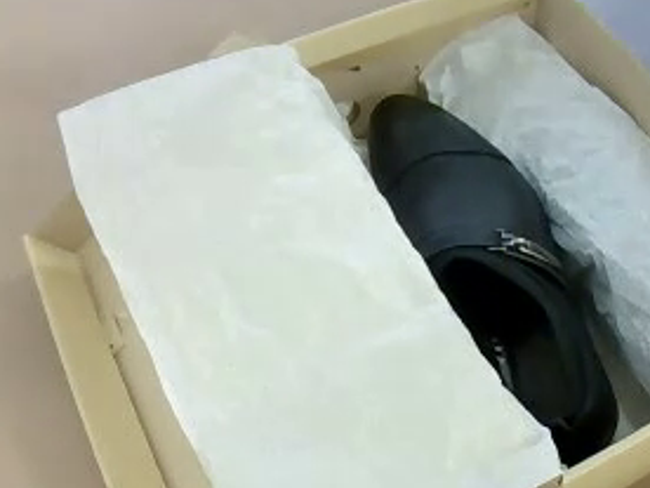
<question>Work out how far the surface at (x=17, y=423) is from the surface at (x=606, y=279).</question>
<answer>0.395m.</answer>
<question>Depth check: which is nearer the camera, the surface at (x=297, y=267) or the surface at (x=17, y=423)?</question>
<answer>The surface at (x=297, y=267).</answer>
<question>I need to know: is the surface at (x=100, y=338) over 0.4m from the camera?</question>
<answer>Yes.</answer>
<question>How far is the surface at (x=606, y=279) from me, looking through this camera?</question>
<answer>0.474m.</answer>
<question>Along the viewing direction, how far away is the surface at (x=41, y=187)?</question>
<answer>0.677m.</answer>
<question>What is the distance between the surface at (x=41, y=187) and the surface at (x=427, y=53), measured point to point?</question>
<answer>0.328m.</answer>
